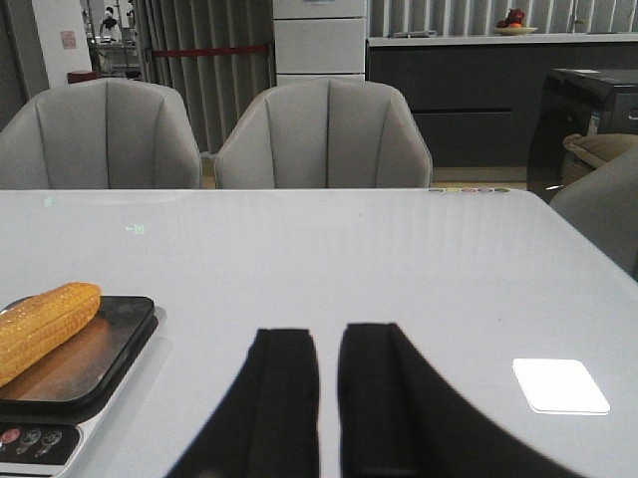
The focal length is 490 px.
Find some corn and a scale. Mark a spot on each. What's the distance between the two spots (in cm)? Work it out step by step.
Corn: pixel (36, 326), depth ≈ 36.6 cm
Scale: pixel (54, 405), depth ≈ 33.7 cm
Difference across the image ≈ 5.6 cm
Depth difference = 36.6 − 33.7 = 2.9 cm
Total distance = √(difference across the image² + depth difference²) = √(5.6² + 2.9²) = 6.3 cm
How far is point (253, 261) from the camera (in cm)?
61.5
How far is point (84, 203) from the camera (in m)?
0.83
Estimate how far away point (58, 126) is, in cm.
114.4
